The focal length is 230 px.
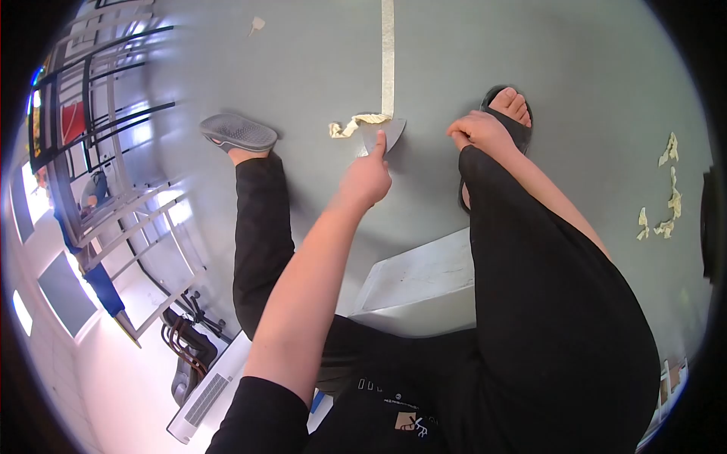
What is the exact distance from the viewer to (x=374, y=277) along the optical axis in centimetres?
60.0

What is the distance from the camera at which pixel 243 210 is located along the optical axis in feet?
1.784

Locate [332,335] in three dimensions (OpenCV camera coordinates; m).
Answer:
(-0.071, 0.250, 0.477)

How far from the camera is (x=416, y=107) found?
16.51 inches

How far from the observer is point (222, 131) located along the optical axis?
505 millimetres

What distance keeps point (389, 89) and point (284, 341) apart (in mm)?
473

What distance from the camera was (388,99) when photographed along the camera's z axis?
0.428 metres

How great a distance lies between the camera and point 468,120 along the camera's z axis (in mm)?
301

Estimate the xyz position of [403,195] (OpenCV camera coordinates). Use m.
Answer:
(0.089, -0.065, 0.528)

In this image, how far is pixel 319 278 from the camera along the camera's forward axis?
11.43 inches

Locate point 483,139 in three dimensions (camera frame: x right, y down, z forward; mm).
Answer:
(169, -121, 285)

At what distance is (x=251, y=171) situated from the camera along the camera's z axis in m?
0.544

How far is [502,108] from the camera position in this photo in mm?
318
